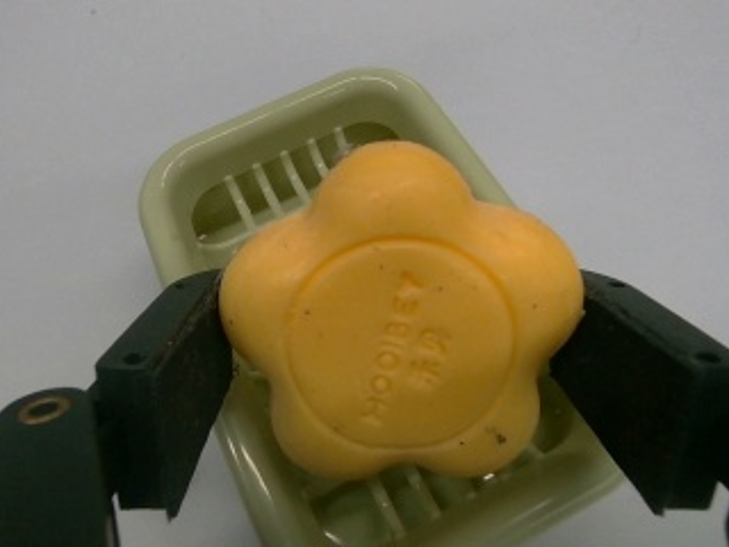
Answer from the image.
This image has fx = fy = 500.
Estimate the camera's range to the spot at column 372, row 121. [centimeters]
around 14.7 cm
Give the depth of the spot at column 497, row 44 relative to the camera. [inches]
around 7.3 in
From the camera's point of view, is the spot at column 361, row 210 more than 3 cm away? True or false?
true
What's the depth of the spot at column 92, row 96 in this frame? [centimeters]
around 18.2 cm
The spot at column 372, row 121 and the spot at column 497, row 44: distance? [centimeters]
around 7.4 cm
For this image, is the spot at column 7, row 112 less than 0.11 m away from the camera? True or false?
false
